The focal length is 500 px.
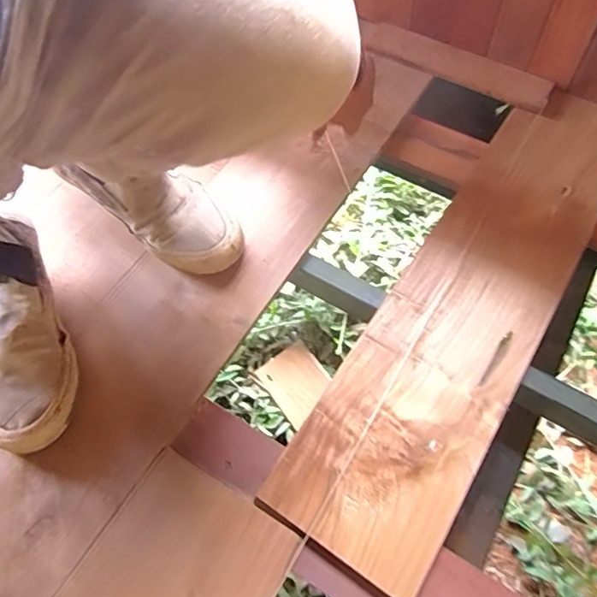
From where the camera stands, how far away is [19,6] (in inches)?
11.93

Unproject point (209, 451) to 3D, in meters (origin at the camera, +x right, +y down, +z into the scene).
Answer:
(-0.091, 0.159, 0.549)

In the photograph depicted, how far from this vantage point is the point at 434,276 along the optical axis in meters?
0.609

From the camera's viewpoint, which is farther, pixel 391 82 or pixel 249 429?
pixel 391 82

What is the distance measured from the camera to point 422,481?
0.509 meters

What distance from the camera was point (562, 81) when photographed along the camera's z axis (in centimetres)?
72.6

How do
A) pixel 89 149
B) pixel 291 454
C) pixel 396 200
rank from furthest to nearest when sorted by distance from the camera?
pixel 396 200
pixel 291 454
pixel 89 149

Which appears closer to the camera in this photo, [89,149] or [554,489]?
[89,149]

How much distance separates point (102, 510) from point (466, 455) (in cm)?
36.5

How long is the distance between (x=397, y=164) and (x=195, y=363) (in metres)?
0.401

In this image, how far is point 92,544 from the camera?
0.505 m

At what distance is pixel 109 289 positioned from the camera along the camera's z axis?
63.5 centimetres

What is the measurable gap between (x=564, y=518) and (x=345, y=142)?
1.258m

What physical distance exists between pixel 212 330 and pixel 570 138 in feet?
1.885

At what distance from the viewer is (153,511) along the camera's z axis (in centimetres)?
51.9

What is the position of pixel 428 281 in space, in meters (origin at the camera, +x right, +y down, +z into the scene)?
(0.160, -0.021, 0.607)

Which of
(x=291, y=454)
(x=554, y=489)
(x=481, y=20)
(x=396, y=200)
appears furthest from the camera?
(x=396, y=200)

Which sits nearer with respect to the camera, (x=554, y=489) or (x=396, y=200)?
(x=554, y=489)

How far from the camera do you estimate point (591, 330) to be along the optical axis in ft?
5.447

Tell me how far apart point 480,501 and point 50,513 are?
460 millimetres

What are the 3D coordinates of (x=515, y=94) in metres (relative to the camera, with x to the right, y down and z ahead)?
(0.331, -0.311, 0.729)

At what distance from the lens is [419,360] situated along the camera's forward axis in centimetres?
56.5

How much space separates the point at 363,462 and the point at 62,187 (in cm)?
53.0
